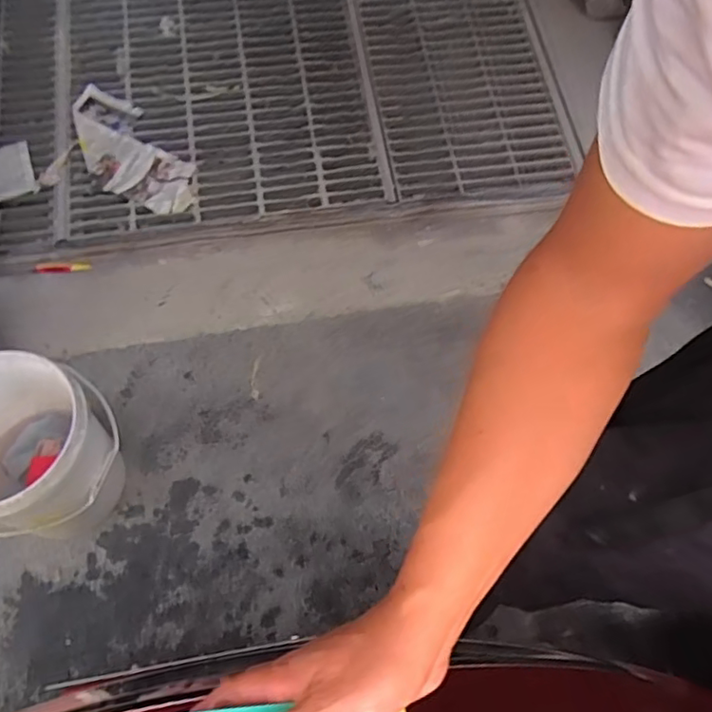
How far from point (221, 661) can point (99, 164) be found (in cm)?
155.7

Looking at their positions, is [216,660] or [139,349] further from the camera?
[139,349]

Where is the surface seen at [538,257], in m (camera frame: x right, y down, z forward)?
(0.108, -0.058, 0.359)

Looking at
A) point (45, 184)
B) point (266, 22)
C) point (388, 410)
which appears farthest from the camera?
point (266, 22)

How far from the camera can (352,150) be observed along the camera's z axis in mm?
1917

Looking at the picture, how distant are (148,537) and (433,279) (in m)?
1.051

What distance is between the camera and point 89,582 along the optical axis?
125.2cm

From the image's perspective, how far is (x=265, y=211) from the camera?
1759 mm

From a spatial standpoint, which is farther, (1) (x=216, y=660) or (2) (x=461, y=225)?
(2) (x=461, y=225)

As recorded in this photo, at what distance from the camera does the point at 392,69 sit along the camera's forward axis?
2.141m

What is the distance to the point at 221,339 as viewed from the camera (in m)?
1.547

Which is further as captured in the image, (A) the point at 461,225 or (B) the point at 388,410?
(A) the point at 461,225

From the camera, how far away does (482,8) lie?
2.355 meters

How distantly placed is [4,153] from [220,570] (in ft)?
4.907

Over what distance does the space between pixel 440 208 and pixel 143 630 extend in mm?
1432

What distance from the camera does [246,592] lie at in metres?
1.259

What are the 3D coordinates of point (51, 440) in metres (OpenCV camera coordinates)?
(-0.701, 0.194, 1.282)

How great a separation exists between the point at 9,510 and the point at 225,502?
0.490 metres

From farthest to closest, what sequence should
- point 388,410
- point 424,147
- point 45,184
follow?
point 424,147 → point 45,184 → point 388,410

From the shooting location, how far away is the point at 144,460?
4.483 feet

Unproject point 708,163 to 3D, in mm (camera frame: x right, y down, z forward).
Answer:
(136, -75, 241)

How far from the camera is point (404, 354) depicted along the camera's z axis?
5.231 ft

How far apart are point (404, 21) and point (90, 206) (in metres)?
1.408
